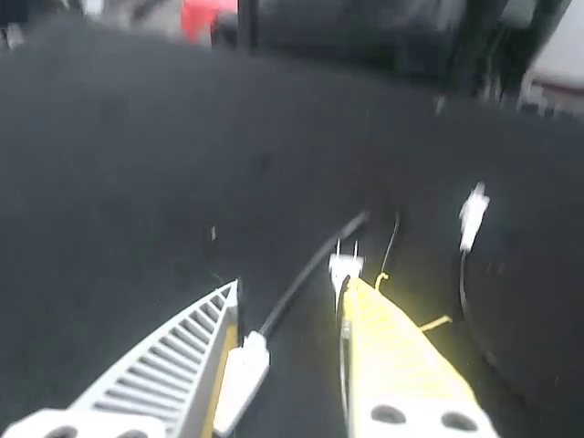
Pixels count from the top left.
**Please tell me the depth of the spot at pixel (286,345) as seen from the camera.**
0.269 m

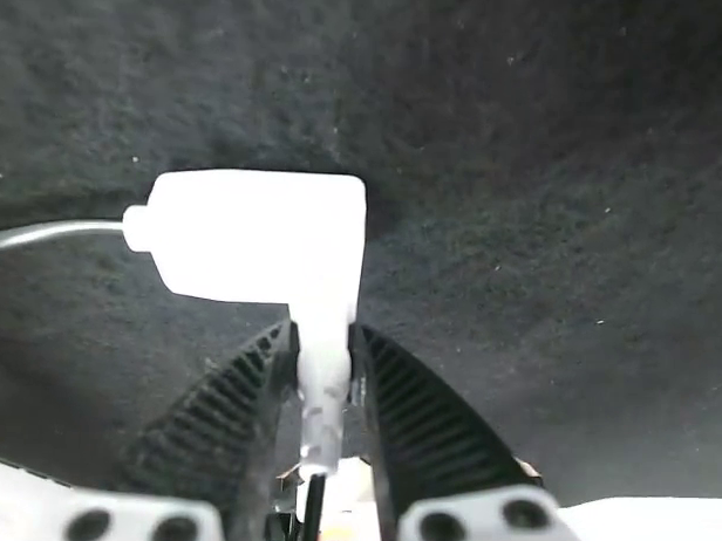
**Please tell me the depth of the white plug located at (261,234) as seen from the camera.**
0.116 m

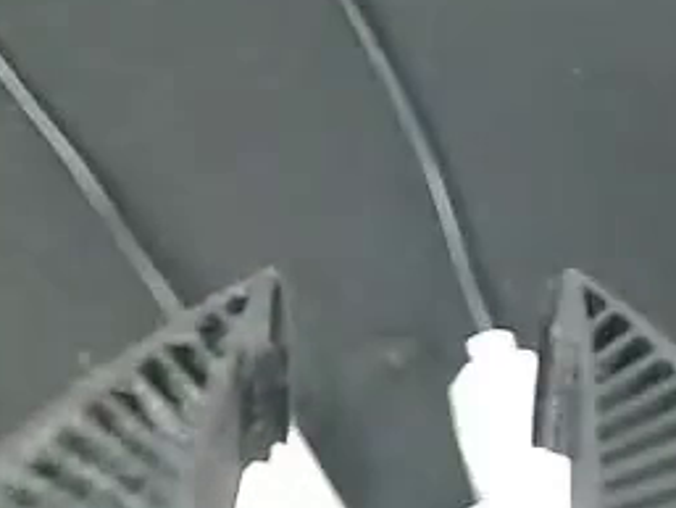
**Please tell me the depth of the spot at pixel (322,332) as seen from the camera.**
0.315 m

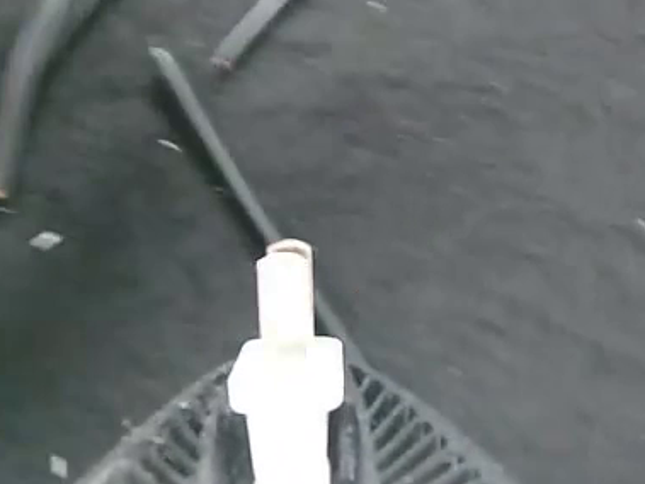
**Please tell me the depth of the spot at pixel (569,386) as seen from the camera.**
0.162 m

